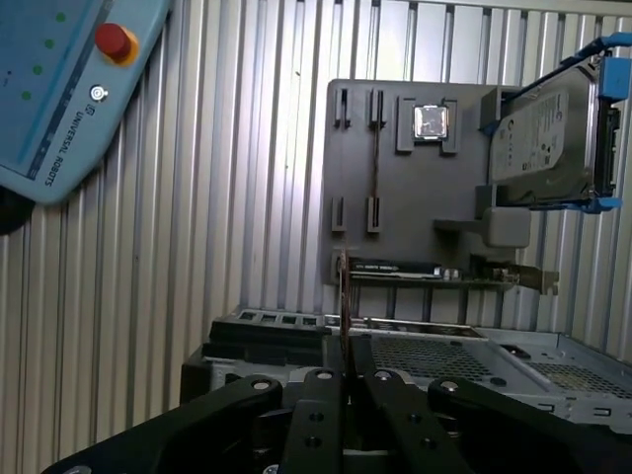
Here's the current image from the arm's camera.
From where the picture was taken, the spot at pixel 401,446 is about 8 centimeters away.
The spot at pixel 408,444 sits 8 centimeters from the camera.
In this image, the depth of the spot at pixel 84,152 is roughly 38 centimeters.
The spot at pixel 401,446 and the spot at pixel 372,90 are 36 centimeters apart.
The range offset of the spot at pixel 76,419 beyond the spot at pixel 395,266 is 9 centimeters.
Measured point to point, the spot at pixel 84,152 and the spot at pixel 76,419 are 29 centimeters apart.
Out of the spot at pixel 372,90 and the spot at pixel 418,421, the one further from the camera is the spot at pixel 372,90.
